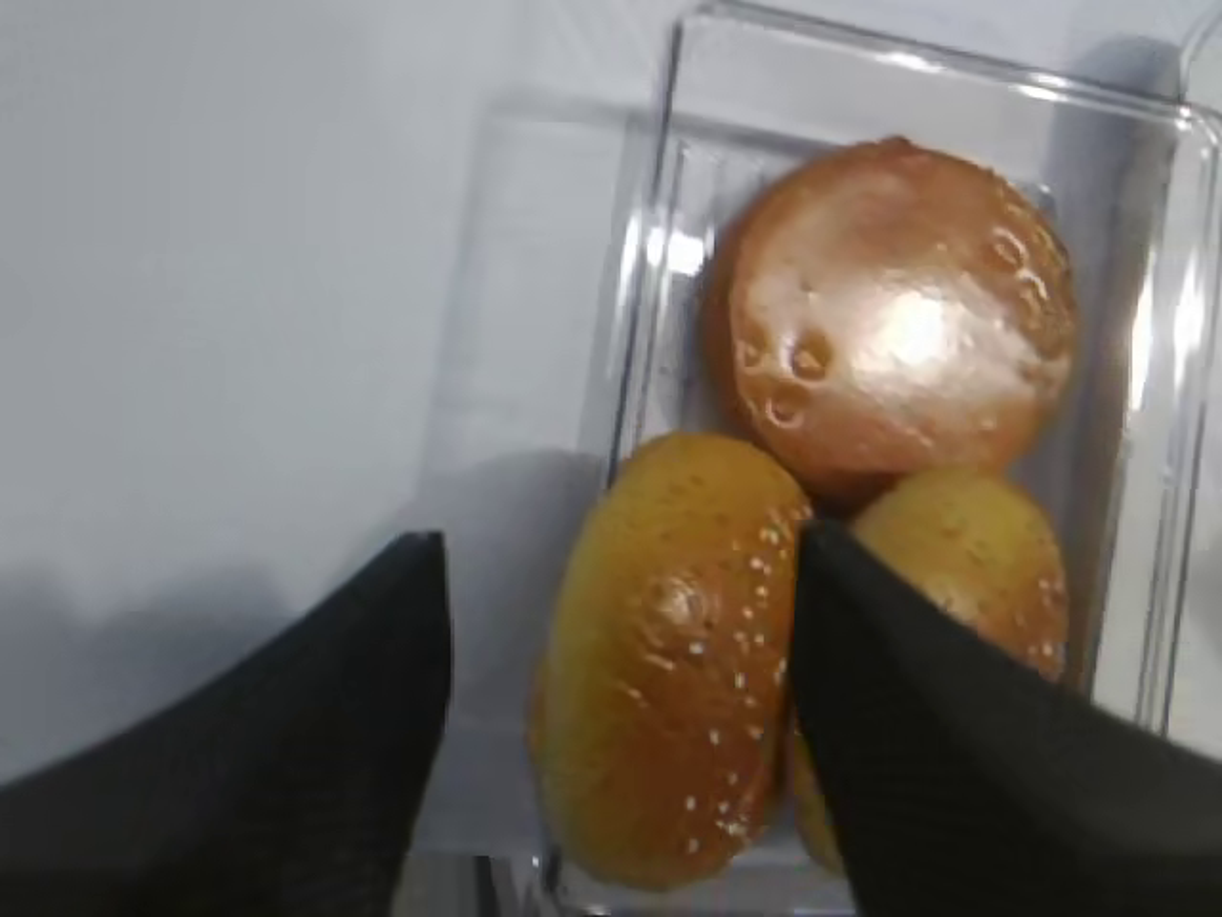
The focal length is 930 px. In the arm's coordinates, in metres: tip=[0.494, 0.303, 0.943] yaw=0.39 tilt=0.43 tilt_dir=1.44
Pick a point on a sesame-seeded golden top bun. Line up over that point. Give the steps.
Sesame-seeded golden top bun: at (671, 679)
Going straight down, the gripper lands at: (562, 575)
Offset right in the image ≈ 0.017 m
Offset up in the image ≈ -0.017 m
Image right, in the arm's axes = (cos(yaw), sin(yaw)) = (cos(0.39), sin(0.39)) = (0.925, 0.380)
Image up, in the arm's axes = (-sin(yaw), cos(yaw)) = (-0.380, 0.925)
Move = offset right × image right + offset up × image up = 0.017 × (0.925, 0.380) + (-0.017) × (-0.380, 0.925) = (0.022, -0.009) m
Target = tip + move = (0.494, 0.303) + (0.022, -0.009) = (0.516, 0.294) m
Length of the move = √(0.022² + (-0.009)²) = 0.024 m
Lined up already (within 0.02 m)? 0.024 ≥ 0.02, so no
